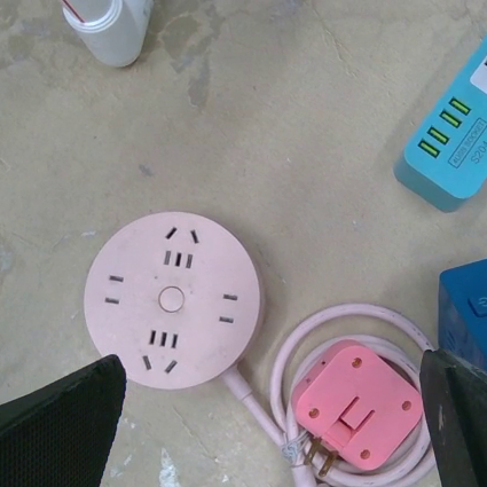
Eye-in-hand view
Query: In a left-right mirrored copy of the photo, which side of the round pink socket at 172,299 is the pink adapter at 359,407 on, right or left?
Result: left
Query: Suppose a fan blew on the pink adapter at 359,407 from the side that faces away from the centre of the picture. Which way would it get pushed, left or right?
Result: left
